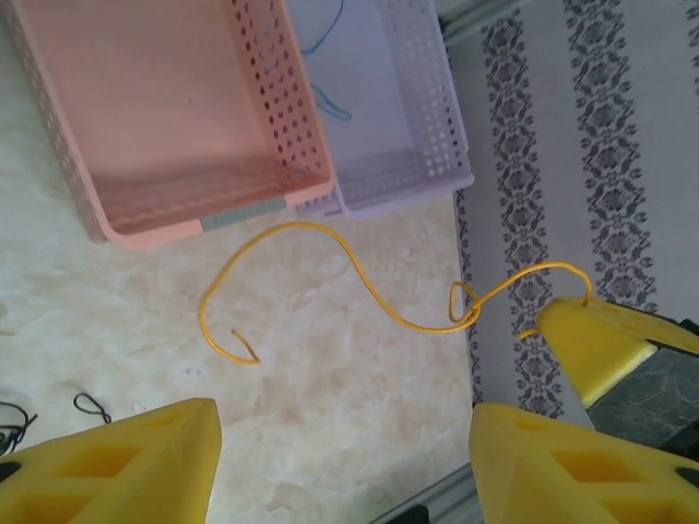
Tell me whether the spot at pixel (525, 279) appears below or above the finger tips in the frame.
Above
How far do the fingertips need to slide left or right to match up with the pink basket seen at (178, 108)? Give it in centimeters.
15.4 cm left
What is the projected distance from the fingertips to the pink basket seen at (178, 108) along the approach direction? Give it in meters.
Approximately 0.345 m
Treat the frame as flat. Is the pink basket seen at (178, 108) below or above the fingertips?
Above
